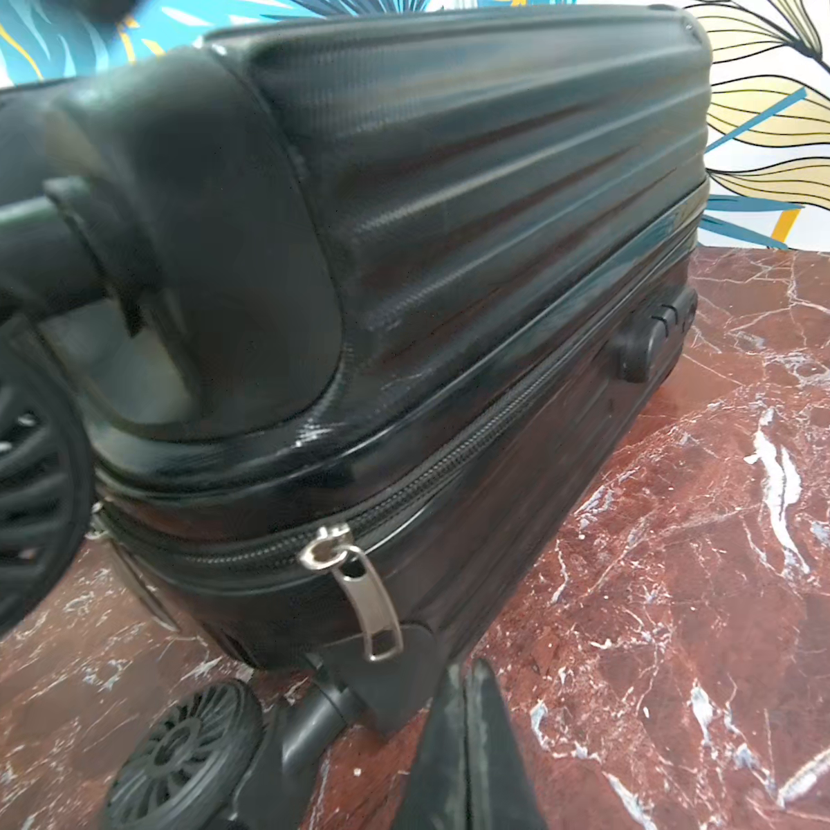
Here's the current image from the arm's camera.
Is the lock seen at column 651, row 337 leftwards compared to the claw?
(a) No
(b) Yes
(a) No
In the approach direction, what's the distance between the fingertips and the lock seen at column 651, row 337?
(a) 18 centimetres
(b) 11 centimetres
(a) 18 centimetres
